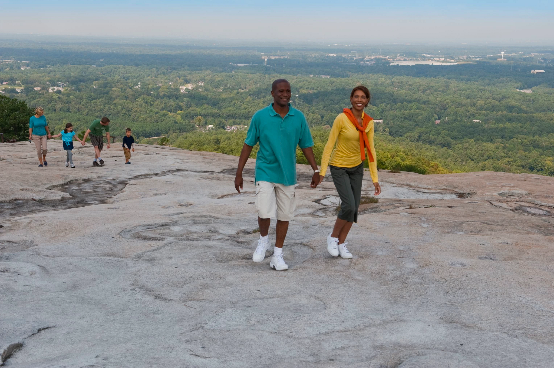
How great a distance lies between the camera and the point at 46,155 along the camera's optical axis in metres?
15.9

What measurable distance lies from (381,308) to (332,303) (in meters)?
0.41

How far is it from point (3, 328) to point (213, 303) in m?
1.56

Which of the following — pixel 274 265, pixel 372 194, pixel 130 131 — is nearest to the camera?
pixel 274 265

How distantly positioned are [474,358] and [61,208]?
28.5 feet

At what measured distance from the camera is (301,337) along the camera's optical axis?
128 inches

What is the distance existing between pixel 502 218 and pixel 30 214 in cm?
884

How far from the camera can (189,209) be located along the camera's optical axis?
900 cm

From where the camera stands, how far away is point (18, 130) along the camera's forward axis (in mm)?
36938

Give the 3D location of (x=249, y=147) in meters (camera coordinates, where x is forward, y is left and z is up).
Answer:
(4.79, 0.29, 0.38)

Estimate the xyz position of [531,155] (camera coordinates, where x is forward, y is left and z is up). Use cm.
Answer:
(7925, -4436, 495)

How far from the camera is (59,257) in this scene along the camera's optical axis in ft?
17.6

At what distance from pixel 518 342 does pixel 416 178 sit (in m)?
11.8

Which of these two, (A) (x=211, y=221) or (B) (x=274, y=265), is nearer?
(B) (x=274, y=265)

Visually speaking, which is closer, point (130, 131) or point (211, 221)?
point (211, 221)

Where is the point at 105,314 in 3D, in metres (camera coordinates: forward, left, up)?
(3.67, 1.39, -1.05)

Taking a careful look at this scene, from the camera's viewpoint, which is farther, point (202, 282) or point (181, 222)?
point (181, 222)

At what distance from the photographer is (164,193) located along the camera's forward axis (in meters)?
11.0

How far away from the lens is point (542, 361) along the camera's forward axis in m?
2.89

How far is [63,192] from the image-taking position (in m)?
10.9

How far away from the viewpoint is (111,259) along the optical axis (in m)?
5.37

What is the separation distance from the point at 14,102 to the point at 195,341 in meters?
43.0

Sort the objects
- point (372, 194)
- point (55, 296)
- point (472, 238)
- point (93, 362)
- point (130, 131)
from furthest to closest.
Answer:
point (130, 131) → point (372, 194) → point (472, 238) → point (55, 296) → point (93, 362)
